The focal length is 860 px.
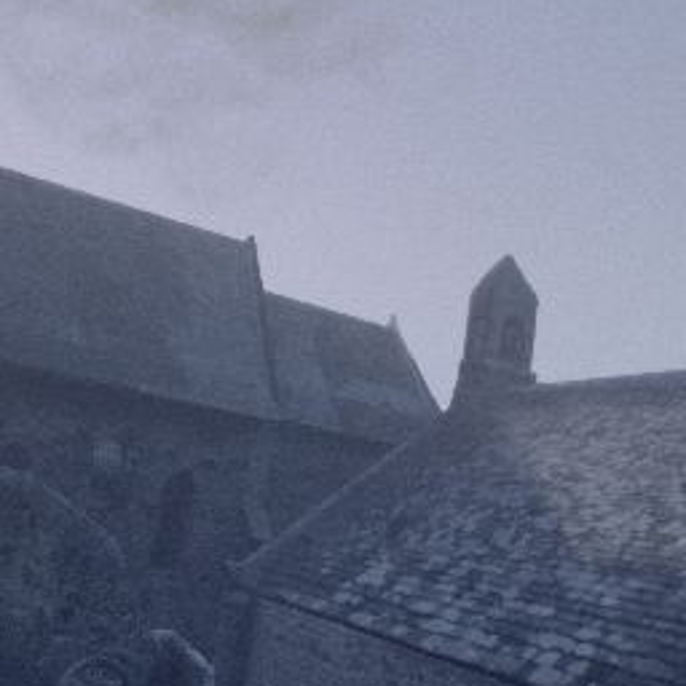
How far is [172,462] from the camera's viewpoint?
74.6 ft

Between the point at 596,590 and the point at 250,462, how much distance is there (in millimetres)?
12314

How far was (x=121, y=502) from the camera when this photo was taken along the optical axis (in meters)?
22.0

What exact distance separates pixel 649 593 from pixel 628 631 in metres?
0.80

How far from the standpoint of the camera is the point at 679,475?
15228 mm

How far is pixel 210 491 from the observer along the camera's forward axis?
23.2m

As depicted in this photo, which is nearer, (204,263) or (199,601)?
(199,601)

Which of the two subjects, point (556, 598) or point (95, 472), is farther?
point (95, 472)

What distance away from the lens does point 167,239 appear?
27.1 meters

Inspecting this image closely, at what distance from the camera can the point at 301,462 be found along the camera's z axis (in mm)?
24981

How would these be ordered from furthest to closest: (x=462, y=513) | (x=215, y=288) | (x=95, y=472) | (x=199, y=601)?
(x=215, y=288), (x=199, y=601), (x=95, y=472), (x=462, y=513)

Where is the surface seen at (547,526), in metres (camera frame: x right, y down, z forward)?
(3.80, 3.39, 15.98)

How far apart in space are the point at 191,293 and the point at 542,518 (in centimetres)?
1363

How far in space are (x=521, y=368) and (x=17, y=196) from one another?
15566 millimetres

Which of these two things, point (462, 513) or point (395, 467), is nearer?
point (462, 513)

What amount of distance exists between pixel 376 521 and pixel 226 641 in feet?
15.2

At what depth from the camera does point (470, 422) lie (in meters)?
23.5

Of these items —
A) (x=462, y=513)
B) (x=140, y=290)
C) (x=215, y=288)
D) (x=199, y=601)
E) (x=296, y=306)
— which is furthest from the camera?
(x=296, y=306)

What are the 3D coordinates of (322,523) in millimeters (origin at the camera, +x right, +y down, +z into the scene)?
(-508, 4633, 22174)

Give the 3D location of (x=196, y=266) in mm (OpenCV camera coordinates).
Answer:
(-4595, -2417, 26970)

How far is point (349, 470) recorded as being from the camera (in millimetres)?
25726

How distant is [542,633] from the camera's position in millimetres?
13082

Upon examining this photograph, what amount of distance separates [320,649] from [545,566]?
214 inches
